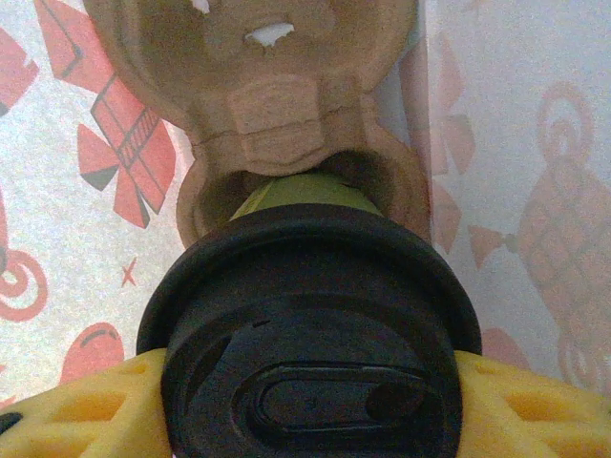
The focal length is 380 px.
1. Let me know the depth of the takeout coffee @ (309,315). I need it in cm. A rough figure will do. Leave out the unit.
7
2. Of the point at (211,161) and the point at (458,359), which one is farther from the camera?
point at (211,161)
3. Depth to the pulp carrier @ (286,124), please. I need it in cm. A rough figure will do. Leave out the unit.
14
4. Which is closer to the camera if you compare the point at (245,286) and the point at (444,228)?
point at (245,286)
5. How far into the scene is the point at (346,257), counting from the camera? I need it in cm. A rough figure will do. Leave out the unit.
8
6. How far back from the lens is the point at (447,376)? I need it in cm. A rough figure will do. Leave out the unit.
7
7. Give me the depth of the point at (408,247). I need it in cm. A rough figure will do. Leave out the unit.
8
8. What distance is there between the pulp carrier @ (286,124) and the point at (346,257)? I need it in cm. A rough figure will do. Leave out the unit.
8
